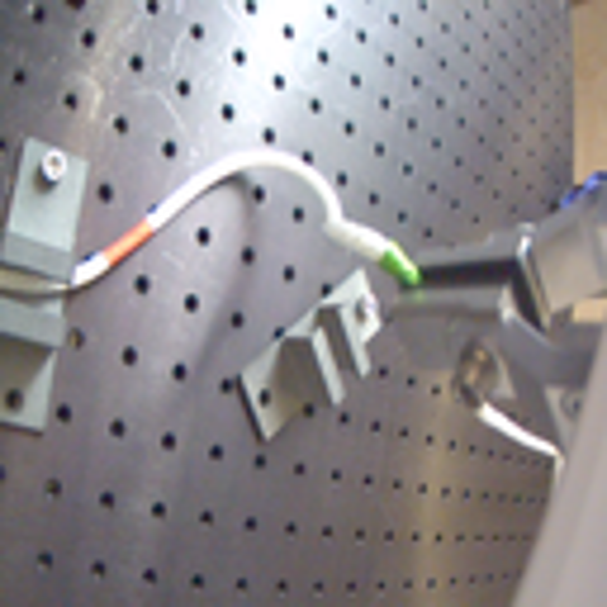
How far into the scene is the empty fixture, counting from the camera? Answer "null" if you can't see it.
Answer: 23.5 centimetres
What is the distance between the camera and pixel [296, 258]?
Answer: 25.9 centimetres
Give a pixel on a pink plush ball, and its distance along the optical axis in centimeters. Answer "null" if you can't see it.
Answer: null
